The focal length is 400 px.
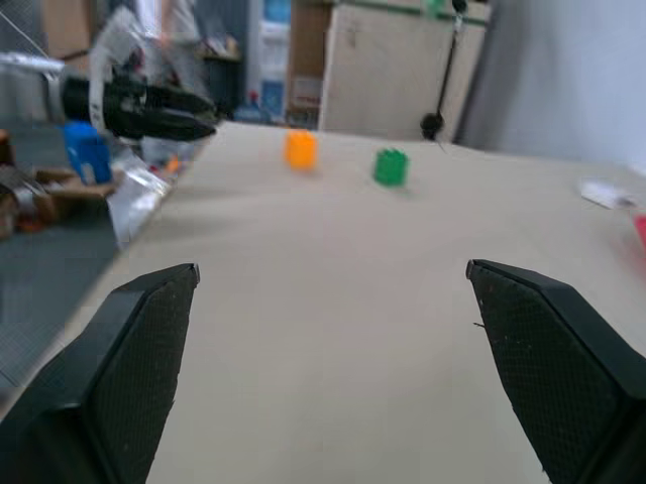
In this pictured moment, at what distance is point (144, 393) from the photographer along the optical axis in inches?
2.74

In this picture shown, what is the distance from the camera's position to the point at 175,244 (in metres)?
0.34

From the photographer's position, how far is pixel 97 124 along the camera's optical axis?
35.2 cm

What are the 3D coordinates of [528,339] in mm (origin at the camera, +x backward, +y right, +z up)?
(-77, 41, -19)

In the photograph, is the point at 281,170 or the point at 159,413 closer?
the point at 159,413

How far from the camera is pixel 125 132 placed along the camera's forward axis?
14.11 inches

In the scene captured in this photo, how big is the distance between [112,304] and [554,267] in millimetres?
402

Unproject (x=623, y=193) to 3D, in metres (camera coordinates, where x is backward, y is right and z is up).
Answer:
(-0.557, 0.436, 0.068)

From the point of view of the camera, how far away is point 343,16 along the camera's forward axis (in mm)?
1054

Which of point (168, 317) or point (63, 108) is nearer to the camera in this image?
point (168, 317)

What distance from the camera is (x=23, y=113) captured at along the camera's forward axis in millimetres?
346

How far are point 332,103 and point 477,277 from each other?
115.7cm

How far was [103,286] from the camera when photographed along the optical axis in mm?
276

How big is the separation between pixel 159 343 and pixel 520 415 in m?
0.07

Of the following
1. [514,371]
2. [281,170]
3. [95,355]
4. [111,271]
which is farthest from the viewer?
[281,170]

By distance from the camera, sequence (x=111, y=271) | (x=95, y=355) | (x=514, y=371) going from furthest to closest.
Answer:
(x=111, y=271) > (x=514, y=371) > (x=95, y=355)

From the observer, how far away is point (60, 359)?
0.06 metres

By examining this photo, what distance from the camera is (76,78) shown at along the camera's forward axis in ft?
1.16

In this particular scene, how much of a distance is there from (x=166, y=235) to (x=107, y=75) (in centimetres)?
15.0

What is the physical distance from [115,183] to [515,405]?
1637 mm

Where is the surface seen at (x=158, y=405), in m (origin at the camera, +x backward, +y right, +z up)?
(-0.076, -0.030, -0.032)
